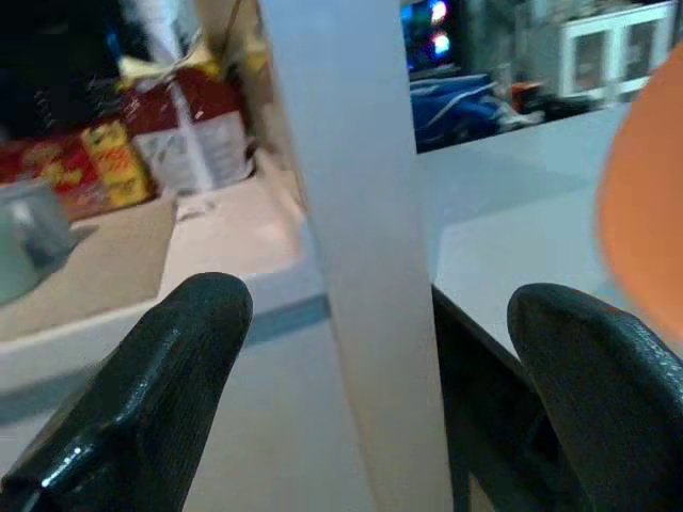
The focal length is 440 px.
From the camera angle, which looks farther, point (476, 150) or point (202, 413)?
point (476, 150)

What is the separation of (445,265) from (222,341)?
0.383m

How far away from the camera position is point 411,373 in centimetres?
42.0

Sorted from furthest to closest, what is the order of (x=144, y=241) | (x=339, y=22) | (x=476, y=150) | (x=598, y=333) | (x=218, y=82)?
(x=476, y=150) → (x=218, y=82) → (x=144, y=241) → (x=339, y=22) → (x=598, y=333)

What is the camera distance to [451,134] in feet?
3.226

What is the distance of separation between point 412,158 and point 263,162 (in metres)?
0.302

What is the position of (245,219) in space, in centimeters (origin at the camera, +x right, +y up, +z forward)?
(-10.7, 4.2, 46.1)

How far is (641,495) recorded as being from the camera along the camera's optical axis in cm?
6.3

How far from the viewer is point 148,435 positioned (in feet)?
0.194

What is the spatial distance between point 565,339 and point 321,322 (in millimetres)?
305

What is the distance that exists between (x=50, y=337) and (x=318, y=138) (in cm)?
23.5

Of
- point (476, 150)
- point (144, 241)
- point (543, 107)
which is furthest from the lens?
point (543, 107)

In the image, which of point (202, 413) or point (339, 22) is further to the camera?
point (339, 22)

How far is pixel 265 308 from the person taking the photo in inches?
13.50

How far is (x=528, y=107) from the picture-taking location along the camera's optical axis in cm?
102.1

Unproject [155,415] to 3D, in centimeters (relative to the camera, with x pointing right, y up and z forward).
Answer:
(-2.7, -2.2, 6.0)

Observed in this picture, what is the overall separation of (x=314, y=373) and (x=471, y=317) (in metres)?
0.149

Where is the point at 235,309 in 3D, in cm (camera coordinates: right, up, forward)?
(-2.3, -1.1, 8.9)

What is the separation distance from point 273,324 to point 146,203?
14.63 inches

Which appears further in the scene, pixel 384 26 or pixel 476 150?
pixel 476 150

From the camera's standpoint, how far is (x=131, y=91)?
58.3cm

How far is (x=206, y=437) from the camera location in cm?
8.2

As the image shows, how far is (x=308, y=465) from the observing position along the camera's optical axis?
44.3 centimetres
